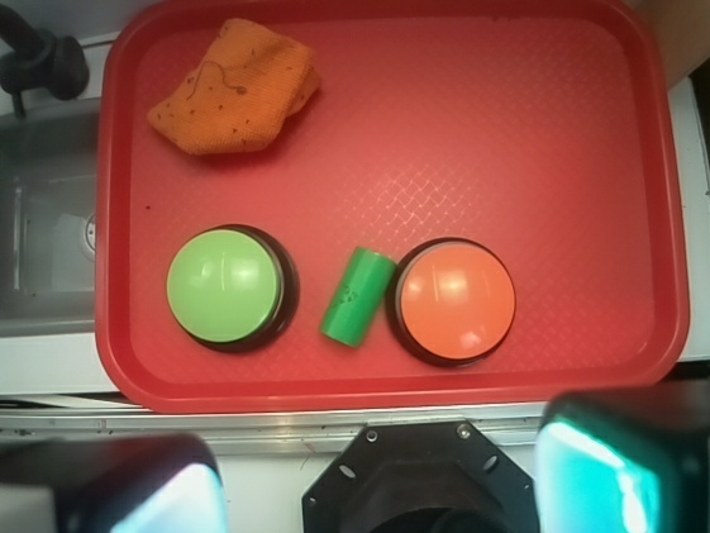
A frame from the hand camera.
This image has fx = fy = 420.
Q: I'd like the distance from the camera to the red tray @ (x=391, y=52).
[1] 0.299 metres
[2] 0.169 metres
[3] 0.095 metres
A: [1] 0.299 metres
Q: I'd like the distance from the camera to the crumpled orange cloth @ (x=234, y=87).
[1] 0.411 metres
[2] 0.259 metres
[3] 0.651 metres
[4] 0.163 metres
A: [2] 0.259 metres
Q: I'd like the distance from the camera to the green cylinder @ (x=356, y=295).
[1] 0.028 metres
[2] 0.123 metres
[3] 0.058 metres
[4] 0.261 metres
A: [4] 0.261 metres
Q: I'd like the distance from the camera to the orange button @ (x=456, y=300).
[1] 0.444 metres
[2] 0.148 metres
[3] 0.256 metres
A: [3] 0.256 metres
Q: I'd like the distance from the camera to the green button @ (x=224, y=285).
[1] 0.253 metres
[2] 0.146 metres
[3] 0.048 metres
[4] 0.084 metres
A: [1] 0.253 metres
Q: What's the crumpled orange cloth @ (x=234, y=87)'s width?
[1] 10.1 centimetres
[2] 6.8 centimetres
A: [2] 6.8 centimetres
